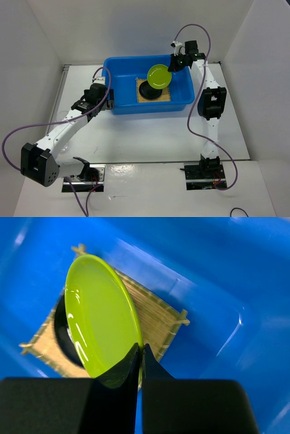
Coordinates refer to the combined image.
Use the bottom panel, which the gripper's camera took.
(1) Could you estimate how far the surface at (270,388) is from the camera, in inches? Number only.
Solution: 9.3
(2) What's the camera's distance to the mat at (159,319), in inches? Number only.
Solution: 10.5
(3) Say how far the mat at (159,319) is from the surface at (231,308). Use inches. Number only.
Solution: 4.1
